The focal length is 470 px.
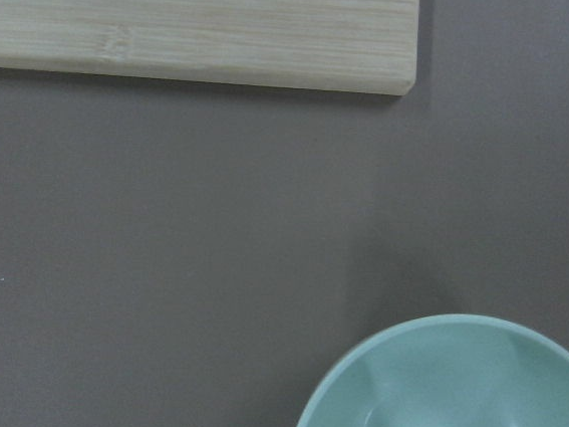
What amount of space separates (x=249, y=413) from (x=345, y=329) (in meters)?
0.062

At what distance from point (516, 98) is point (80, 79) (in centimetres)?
22.0

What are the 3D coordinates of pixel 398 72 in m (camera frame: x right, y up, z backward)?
(0.054, 0.066, -0.222)

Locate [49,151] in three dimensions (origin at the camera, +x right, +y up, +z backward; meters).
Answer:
(-0.117, 0.031, -0.231)

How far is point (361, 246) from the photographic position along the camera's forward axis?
0.762ft

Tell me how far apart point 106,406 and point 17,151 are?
0.437ft

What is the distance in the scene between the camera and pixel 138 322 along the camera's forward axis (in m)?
0.227

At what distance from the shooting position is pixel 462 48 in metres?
0.239

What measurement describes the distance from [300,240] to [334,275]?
24 mm

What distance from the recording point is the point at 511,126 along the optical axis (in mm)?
237

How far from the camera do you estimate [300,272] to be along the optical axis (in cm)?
23.1

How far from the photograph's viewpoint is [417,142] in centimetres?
23.6

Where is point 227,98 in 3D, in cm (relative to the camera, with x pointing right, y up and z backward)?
(-2.9, 5.8, -23.5)

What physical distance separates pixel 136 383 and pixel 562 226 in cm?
22.4

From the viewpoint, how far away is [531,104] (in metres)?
0.238

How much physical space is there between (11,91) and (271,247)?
15.2 centimetres

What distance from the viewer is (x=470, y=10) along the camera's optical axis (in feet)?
0.789

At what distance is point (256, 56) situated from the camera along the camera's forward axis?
22.1 centimetres
